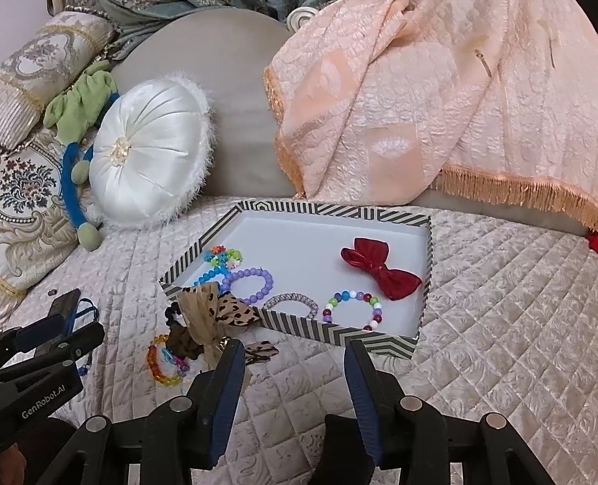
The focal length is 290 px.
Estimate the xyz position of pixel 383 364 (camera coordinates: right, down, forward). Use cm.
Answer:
(8.4, 11.8, 26.0)

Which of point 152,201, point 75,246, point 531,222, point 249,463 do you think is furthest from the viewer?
point 75,246

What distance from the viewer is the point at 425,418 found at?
0.064m

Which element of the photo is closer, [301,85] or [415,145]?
[415,145]

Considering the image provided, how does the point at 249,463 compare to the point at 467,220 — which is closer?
the point at 249,463

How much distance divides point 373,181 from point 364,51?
0.251m

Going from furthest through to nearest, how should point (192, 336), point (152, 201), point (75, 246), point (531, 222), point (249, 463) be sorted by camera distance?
1. point (75, 246)
2. point (152, 201)
3. point (531, 222)
4. point (192, 336)
5. point (249, 463)

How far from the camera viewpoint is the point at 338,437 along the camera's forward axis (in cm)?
18.4

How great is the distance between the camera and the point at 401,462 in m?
0.059

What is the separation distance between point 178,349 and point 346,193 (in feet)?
1.309

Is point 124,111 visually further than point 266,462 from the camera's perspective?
Yes

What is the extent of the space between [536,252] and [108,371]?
643mm

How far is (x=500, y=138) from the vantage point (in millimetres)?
376

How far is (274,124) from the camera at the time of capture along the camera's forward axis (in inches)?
23.08

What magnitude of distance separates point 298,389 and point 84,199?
0.747m

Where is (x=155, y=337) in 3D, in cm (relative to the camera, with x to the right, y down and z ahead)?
(-17.8, 11.4, 31.7)

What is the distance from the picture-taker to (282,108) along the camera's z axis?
54.6 cm

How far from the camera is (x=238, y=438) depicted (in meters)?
0.211

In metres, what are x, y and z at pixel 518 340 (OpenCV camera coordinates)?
(0.247, 0.101, 0.246)

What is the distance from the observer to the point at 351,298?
1.110ft

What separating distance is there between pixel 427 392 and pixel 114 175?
718 millimetres

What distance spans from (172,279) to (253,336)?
0.524ft

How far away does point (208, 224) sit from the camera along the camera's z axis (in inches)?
22.37
